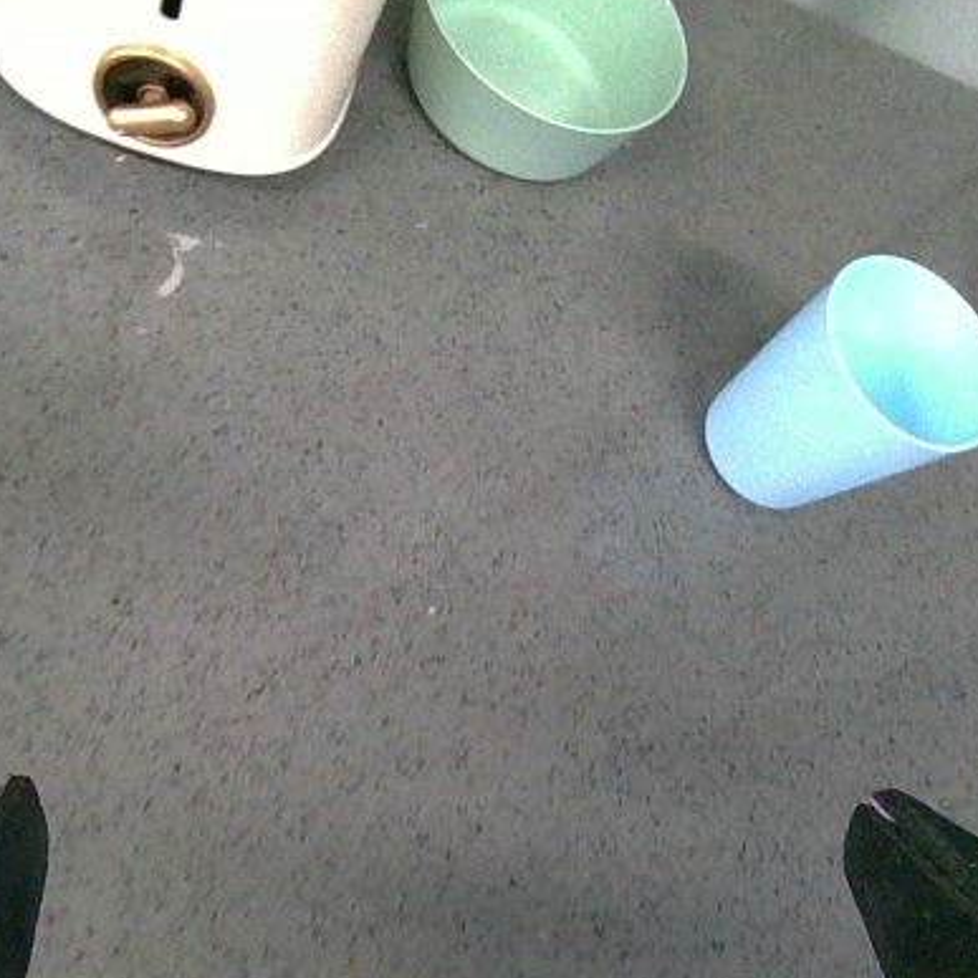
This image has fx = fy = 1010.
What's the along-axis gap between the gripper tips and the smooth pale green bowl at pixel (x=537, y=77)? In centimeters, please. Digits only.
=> 42.2
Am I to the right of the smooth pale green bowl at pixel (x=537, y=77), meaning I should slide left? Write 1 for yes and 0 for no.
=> 0
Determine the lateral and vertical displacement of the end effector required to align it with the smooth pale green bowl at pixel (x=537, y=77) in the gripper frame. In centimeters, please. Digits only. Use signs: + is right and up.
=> 7.5, 5.1
